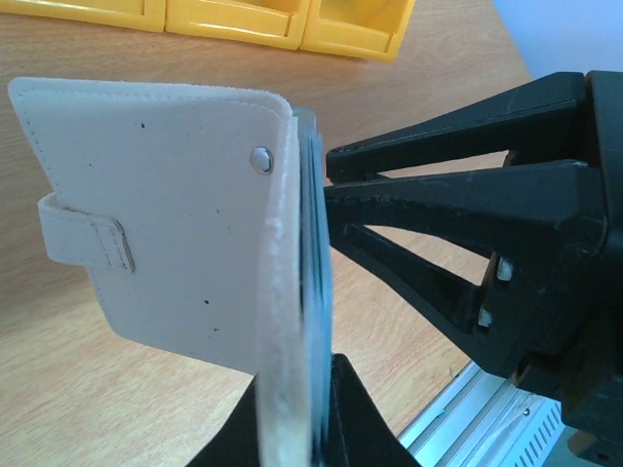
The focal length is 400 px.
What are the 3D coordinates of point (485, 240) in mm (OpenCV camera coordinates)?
(40, 2, 93)

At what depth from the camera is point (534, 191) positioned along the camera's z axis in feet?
0.29

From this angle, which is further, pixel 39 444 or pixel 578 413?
pixel 39 444

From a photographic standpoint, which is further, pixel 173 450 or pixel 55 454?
pixel 173 450

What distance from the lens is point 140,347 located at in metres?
0.26

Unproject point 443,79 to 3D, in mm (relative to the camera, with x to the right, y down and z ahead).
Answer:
(172, -200, 522)

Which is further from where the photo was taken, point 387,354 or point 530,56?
point 530,56

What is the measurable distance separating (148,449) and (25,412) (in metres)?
0.07

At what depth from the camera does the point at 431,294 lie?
0.13 meters

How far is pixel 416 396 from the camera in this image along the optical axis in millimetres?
363

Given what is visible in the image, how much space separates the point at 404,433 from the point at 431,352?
0.259ft

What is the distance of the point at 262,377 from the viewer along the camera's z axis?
0.07m

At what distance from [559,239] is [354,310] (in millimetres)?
281

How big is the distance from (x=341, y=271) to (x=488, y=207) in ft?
0.89

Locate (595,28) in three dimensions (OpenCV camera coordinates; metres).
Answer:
(0.417, -0.301, 0.594)

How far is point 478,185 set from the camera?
0.10 meters

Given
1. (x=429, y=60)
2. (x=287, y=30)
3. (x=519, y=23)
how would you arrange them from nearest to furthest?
1. (x=287, y=30)
2. (x=429, y=60)
3. (x=519, y=23)

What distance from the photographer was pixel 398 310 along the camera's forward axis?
1.243ft

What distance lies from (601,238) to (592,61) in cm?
69.6

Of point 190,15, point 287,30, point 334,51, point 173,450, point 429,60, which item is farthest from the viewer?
point 429,60

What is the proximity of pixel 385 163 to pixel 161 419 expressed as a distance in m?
0.22

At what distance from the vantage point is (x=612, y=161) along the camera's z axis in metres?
0.09

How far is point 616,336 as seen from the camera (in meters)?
0.09
